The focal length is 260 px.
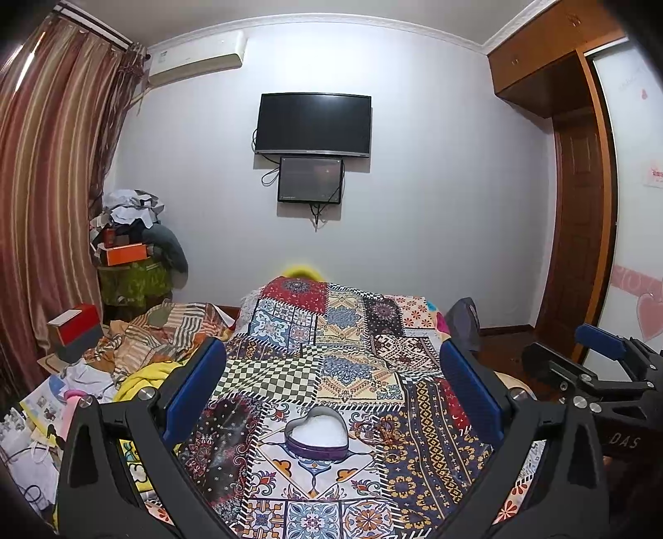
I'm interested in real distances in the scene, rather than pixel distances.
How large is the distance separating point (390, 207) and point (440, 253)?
0.497 m

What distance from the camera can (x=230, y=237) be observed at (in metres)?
1.654

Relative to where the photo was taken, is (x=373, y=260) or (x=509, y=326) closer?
(x=373, y=260)

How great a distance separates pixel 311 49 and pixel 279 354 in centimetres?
196.1

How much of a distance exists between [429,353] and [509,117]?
205.2cm

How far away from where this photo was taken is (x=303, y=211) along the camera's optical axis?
1.627 meters

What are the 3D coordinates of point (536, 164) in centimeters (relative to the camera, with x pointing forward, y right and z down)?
(154.5, 176.7, -88.9)

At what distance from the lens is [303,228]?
5.425ft

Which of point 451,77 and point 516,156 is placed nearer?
point 451,77

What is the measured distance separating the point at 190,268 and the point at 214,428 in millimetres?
1594

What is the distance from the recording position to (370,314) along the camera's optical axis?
36.41 inches

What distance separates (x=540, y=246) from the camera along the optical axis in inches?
66.91

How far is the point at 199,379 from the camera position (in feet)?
0.276

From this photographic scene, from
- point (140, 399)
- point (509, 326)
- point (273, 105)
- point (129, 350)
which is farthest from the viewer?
point (509, 326)

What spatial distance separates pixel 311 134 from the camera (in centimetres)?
144.9

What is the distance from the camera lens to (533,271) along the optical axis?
1.745 metres

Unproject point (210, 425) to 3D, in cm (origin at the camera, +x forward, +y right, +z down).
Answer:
(37.1, -23.0, 29.7)

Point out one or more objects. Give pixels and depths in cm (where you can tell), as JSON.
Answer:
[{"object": "busy bedspread", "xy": [352, 344]}, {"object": "chain", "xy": [379, 431]}, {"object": "heart-shaped box", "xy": [318, 433], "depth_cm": 34.0}]
